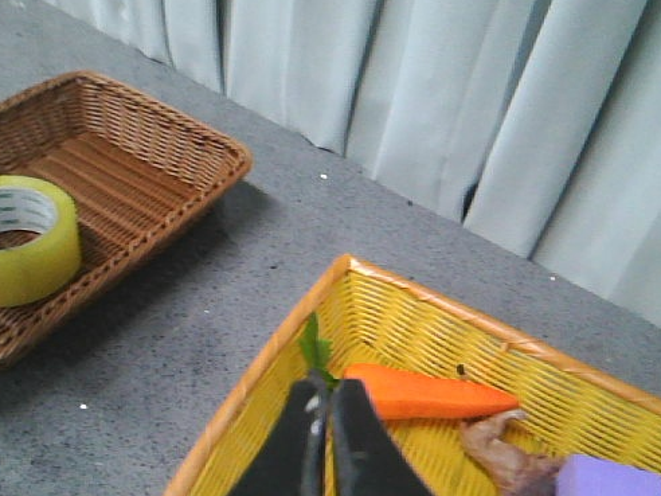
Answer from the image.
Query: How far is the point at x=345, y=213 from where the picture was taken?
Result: Its depth is about 70.6 centimeters.
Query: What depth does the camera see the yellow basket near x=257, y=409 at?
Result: Maybe 45.8 centimeters.
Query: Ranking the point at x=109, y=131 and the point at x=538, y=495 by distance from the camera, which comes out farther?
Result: The point at x=109, y=131.
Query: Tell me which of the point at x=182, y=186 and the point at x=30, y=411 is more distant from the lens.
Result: Looks like the point at x=182, y=186.
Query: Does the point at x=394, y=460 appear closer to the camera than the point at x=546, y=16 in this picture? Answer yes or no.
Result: Yes.
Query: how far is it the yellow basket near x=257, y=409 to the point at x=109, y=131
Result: About 39.2 centimeters, straight-line.
